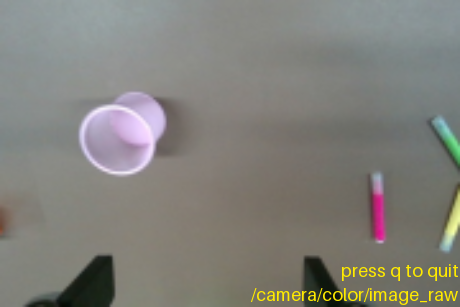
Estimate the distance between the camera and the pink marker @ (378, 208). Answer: ~53cm
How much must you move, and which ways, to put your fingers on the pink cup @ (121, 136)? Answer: 15cm to the left, 6cm up, 32cm forward
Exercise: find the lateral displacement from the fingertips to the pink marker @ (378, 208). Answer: 26cm to the right
